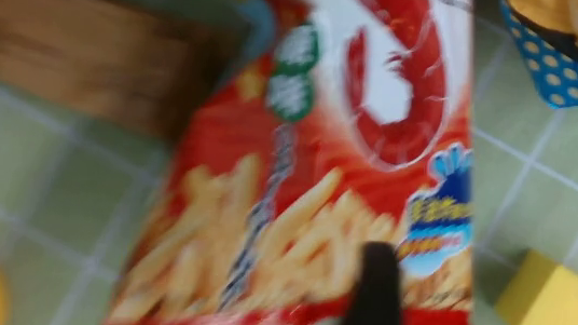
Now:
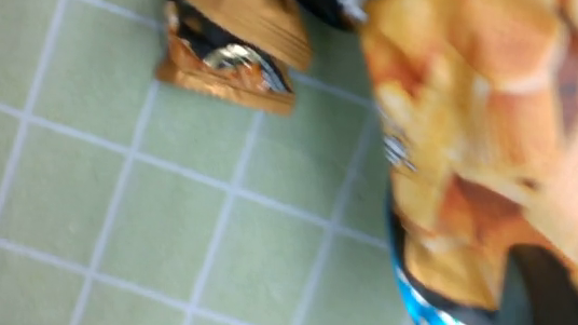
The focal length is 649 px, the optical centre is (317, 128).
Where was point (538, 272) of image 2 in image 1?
on the gripper
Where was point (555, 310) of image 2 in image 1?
on the gripper
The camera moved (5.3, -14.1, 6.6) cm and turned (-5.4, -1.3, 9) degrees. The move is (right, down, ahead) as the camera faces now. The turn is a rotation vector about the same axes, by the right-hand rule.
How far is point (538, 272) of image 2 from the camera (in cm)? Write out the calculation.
Same point in image 1: it moves with the camera, so can't triangulate
Estimated depth ≈ 9.8 cm
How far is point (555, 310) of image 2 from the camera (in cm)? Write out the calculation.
Same point in image 1: it moves with the camera, so can't triangulate
Estimated depth ≈ 8.6 cm
